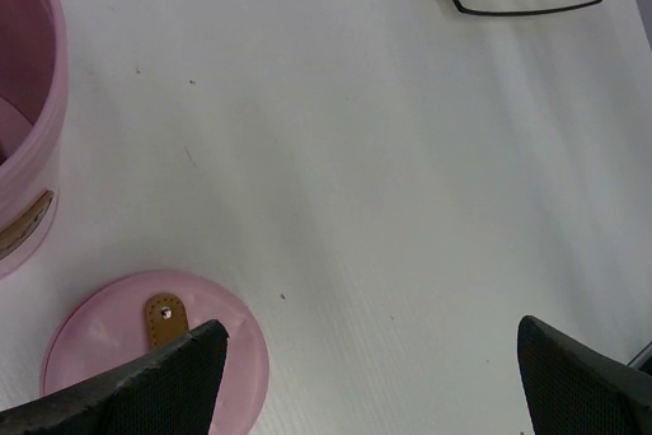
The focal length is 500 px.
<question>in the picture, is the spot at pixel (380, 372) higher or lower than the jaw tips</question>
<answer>Lower</answer>
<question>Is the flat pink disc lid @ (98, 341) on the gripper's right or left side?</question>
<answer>Left</answer>
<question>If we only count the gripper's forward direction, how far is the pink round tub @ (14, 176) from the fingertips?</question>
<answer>About 11 mm</answer>
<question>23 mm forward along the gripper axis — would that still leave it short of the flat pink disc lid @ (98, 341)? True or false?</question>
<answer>True</answer>
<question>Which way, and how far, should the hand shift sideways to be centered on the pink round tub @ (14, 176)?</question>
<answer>Left 84 mm</answer>
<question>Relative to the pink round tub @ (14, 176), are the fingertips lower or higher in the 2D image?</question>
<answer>Lower</answer>
